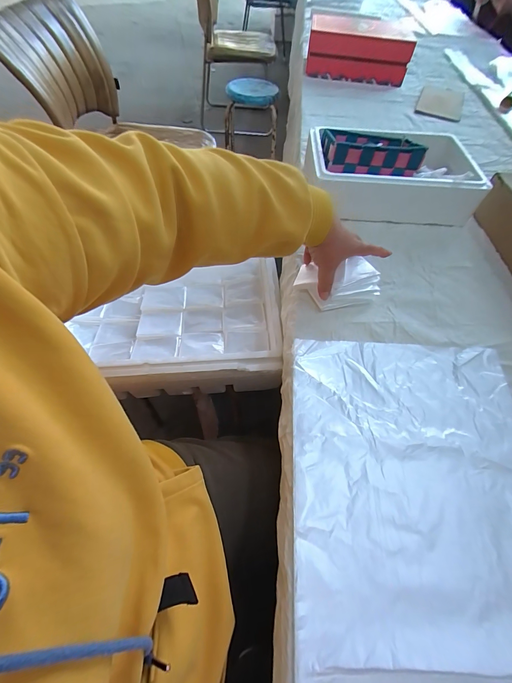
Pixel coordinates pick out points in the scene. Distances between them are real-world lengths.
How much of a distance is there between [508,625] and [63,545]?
39.5cm

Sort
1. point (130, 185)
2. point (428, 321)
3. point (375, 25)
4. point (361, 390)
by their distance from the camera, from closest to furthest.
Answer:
point (130, 185)
point (361, 390)
point (428, 321)
point (375, 25)

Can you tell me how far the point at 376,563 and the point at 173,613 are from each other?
20.3 centimetres

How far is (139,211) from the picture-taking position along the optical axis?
236 mm

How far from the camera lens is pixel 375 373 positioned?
41.3cm

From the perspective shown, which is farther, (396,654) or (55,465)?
(396,654)

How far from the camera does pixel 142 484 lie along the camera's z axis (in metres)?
0.22

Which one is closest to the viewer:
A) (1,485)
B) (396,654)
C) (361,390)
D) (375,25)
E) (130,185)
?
(1,485)

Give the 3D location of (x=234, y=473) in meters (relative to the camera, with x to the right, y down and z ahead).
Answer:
(-0.060, 0.377, 0.834)

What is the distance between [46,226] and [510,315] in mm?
605

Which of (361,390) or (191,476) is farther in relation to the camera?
(361,390)

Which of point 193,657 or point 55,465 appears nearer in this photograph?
point 55,465

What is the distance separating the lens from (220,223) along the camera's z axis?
29.2cm

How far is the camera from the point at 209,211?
11.01 inches

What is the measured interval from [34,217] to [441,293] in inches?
21.55

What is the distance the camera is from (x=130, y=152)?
0.773 feet

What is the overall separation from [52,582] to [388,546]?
307 mm

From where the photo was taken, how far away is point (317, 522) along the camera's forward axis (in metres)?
0.32

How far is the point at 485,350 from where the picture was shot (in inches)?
16.75

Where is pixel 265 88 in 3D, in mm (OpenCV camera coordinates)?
(45, -1212, 1402)

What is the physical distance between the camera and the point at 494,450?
1.180ft

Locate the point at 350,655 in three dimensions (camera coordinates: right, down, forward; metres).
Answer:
(0.085, 0.285, 0.265)

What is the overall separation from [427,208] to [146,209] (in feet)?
1.92
